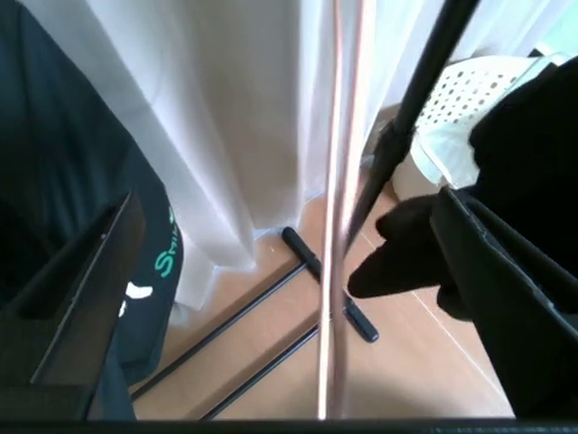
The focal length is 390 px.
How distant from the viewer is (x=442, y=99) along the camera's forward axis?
1169 mm

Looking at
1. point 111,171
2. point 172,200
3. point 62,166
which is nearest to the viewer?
point 62,166

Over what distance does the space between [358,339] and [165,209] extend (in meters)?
0.791

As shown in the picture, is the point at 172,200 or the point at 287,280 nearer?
the point at 172,200

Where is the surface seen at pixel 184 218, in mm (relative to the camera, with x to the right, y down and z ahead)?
(-201, 3, 752)

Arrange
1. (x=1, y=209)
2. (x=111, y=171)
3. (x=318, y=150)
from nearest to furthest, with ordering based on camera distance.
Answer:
(x=1, y=209), (x=111, y=171), (x=318, y=150)

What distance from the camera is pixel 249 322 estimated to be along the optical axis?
113.9cm

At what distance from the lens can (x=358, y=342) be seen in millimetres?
1120

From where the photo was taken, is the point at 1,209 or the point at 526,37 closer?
the point at 1,209

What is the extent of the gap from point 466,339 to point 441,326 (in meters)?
0.073

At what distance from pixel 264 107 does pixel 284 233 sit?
0.627 metres

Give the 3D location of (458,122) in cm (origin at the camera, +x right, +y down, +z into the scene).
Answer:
(52.3, -29.5, 126.2)

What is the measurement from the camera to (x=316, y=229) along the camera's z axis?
4.059ft

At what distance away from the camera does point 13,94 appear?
245 mm

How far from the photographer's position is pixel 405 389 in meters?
1.080

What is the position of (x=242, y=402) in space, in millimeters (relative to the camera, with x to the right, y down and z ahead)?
(-127, 503, 1069)

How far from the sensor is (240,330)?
3.712 ft

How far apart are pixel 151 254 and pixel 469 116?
1091mm

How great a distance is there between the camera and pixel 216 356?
3.634 ft

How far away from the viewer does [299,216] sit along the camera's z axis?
1185 millimetres

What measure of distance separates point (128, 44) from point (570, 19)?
1355 mm

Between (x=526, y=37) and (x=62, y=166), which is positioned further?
(x=526, y=37)

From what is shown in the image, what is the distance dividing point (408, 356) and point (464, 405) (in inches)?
7.04
